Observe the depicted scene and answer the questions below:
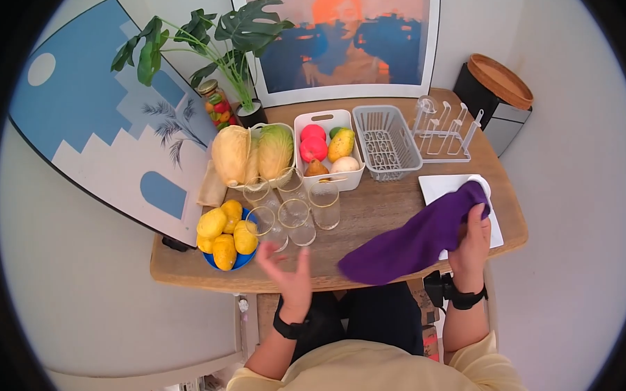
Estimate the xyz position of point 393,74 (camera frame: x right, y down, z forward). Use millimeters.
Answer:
(308, -478, 695)

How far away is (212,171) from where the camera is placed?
2.131 ft

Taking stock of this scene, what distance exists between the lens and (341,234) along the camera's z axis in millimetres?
527

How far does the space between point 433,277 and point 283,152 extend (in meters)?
0.459

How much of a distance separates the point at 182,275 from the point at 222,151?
1.271 ft

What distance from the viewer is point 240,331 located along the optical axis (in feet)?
3.578

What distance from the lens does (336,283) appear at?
469 mm

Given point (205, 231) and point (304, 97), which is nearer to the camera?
point (205, 231)

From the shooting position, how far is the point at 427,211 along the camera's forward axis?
0.797 ft

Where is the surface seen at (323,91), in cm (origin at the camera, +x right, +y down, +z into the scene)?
(3.9, -40.9, 76.4)

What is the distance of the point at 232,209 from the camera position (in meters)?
0.528

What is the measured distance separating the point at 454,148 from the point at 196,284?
0.930 metres

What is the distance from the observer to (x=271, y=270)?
33.1 centimetres

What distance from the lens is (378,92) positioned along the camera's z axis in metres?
0.764

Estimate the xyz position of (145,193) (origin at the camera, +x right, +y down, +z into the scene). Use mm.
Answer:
(-426, -7, 418)

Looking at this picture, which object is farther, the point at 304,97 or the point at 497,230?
the point at 304,97

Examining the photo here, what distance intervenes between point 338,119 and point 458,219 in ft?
1.678

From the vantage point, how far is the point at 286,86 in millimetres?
744

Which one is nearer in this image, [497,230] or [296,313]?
[296,313]

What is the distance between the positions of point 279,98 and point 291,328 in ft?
2.512

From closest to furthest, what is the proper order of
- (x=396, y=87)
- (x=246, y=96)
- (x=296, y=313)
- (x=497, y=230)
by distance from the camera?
(x=296, y=313), (x=497, y=230), (x=246, y=96), (x=396, y=87)

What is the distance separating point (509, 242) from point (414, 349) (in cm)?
43.9

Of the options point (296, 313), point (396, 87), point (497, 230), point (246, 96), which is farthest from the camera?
point (396, 87)
